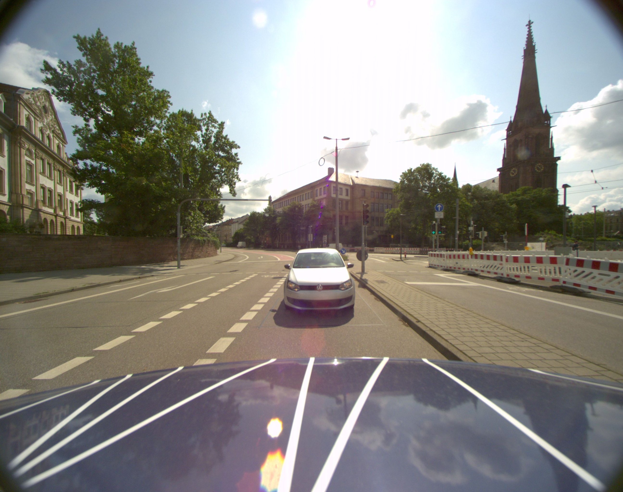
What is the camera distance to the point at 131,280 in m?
11.0

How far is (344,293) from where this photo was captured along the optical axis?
15.8 feet

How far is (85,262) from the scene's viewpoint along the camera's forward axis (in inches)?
589

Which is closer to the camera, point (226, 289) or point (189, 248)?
point (226, 289)

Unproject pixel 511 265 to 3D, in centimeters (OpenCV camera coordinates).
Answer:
(810, 68, 893)

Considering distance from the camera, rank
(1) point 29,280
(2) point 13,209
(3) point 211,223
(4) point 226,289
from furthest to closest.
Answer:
(3) point 211,223 → (2) point 13,209 → (1) point 29,280 → (4) point 226,289

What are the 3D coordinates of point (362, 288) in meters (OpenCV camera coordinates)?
(1.80, 1.45, 8.00)

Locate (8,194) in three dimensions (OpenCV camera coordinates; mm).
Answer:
(-34659, -6186, 24934)

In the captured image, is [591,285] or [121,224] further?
[121,224]

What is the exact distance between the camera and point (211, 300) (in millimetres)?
6882

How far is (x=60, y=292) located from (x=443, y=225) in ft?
179

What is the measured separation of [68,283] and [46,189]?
1429 inches

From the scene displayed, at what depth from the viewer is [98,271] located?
14.5m

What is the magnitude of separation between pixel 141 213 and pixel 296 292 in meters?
18.9

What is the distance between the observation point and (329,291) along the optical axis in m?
4.56

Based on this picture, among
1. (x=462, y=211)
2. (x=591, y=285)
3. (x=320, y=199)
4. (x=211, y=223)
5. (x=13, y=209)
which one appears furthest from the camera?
(x=320, y=199)

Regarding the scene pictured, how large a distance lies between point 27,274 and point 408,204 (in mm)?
57511

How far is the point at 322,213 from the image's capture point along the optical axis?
2109 inches

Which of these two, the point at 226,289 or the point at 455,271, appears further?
the point at 455,271

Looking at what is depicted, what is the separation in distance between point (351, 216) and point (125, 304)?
208ft

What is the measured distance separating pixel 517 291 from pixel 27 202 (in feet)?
153

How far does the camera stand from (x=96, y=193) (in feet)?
56.4

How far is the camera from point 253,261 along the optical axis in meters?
22.8
